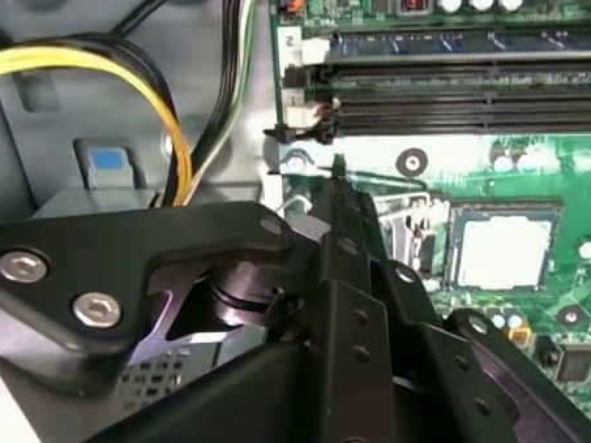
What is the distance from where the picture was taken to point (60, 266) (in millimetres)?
75

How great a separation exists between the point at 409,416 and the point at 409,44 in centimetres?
11.1

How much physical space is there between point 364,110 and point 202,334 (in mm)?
107

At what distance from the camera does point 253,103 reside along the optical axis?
0.20 m

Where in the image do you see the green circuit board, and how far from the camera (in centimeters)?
(515,168), 19.2 centimeters

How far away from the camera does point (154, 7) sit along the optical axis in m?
0.18

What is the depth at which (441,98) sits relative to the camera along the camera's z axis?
180 mm

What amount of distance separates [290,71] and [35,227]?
10.2cm

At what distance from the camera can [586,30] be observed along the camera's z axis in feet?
0.53

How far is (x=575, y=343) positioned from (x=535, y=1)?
0.15m

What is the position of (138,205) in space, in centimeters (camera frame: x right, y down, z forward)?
(-6.2, -0.6, 20.6)

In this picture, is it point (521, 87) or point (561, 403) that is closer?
point (561, 403)

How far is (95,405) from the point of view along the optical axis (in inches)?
2.71

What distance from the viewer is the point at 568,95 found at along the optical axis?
0.572 feet

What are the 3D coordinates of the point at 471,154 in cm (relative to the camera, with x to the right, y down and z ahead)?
(6.5, -2.5, 19.1)

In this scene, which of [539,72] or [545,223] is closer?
[539,72]

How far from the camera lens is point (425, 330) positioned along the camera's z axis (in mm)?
99
